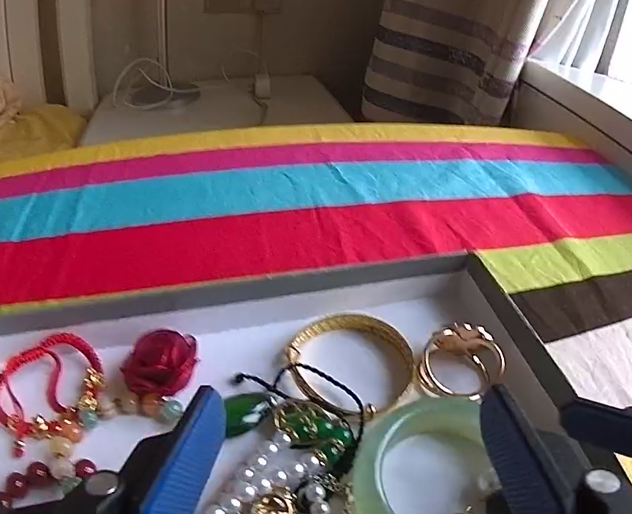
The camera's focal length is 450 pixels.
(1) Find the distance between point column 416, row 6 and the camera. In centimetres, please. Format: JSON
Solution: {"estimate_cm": 71.3}
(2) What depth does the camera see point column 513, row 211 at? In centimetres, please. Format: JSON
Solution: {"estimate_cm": 35.0}
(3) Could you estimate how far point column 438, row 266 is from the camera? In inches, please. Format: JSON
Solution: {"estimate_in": 9.6}
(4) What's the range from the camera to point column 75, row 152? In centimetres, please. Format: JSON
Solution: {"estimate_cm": 38.5}
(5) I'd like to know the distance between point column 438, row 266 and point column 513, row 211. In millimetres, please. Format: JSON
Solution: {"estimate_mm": 148}
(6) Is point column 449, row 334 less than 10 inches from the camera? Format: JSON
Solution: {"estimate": true}
